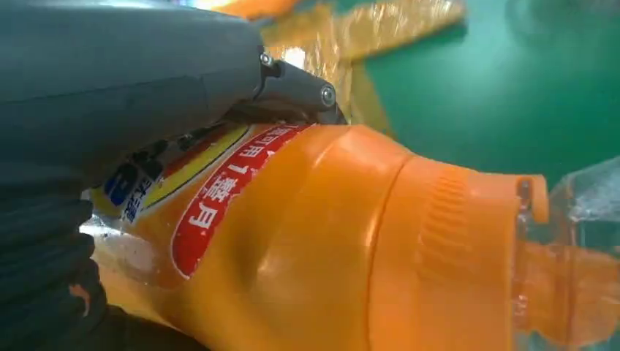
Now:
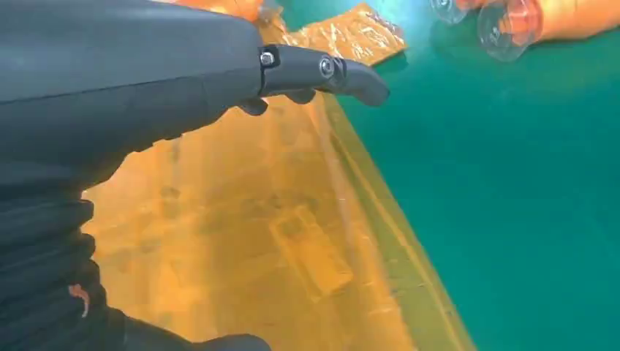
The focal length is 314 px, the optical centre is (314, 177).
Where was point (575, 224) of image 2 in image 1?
out of view
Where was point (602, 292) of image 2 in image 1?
out of view
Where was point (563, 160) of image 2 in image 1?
out of view
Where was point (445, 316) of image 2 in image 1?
out of view
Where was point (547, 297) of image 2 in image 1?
out of view
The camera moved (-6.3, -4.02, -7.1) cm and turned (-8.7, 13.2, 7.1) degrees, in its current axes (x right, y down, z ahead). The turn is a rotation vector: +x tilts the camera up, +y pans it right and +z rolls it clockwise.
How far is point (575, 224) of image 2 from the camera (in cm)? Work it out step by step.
In image 1: out of view, so can't triangulate
Depth ≈ 19.8 cm
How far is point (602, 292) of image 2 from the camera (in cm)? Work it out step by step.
In image 1: out of view, so can't triangulate
Depth ≈ 17.6 cm
